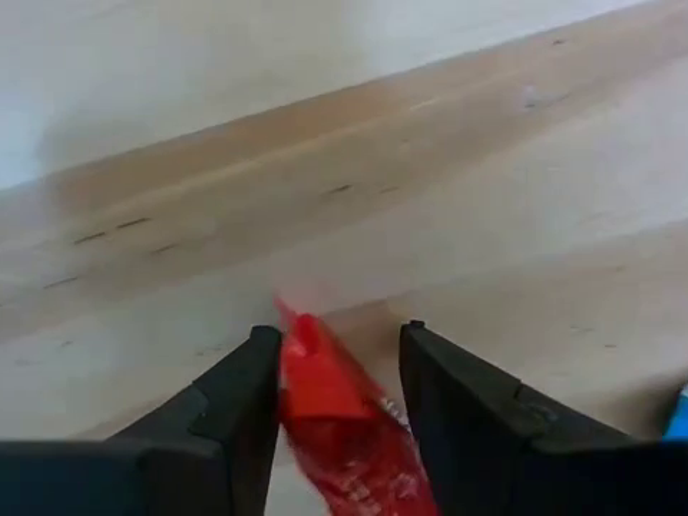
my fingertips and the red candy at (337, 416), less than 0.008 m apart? Nope.
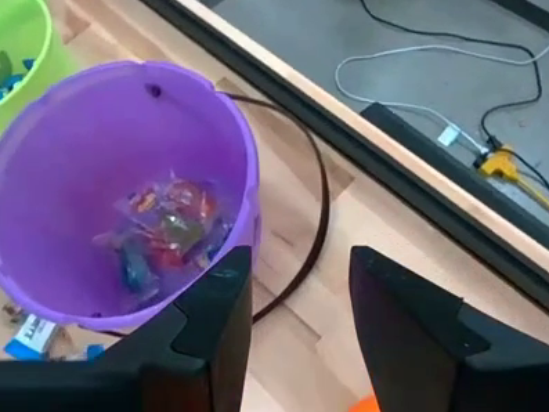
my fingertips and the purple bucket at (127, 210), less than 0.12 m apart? Nope.
